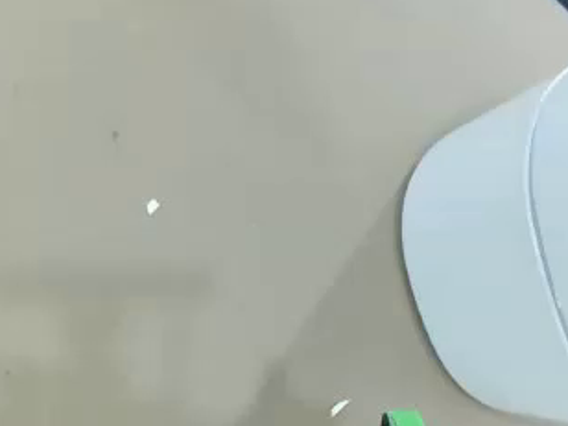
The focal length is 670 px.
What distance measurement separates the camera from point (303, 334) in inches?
10.20

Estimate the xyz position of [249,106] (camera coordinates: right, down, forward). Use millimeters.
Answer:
(-13, -43, 269)

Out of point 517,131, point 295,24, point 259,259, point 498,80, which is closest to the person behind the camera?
point 517,131

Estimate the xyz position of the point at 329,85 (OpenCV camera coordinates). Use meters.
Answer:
(0.019, -0.054, 0.281)

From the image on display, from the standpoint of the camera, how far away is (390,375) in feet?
0.875

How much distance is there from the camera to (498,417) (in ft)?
0.913

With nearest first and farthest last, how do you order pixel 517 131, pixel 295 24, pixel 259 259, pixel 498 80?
pixel 517 131 < pixel 259 259 < pixel 295 24 < pixel 498 80

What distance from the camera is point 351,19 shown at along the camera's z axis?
0.290m

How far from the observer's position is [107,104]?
0.828ft

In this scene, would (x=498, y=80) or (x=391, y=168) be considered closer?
(x=391, y=168)

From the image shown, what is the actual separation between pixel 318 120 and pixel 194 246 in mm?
74

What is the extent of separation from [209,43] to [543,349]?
0.173m

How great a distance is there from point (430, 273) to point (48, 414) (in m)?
0.154

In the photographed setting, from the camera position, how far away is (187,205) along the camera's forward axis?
0.254 metres

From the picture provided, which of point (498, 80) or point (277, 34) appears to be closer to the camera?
point (277, 34)

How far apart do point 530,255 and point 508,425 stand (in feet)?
0.387

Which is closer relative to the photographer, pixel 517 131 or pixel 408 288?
pixel 517 131

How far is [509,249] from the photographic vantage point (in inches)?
8.14

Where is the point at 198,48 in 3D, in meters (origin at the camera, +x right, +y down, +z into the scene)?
(-0.034, -0.067, 0.267)

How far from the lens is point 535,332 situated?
8.12 inches

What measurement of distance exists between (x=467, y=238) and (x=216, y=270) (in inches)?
3.69

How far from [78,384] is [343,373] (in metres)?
0.103

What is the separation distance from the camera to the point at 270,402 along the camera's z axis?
25.1 centimetres
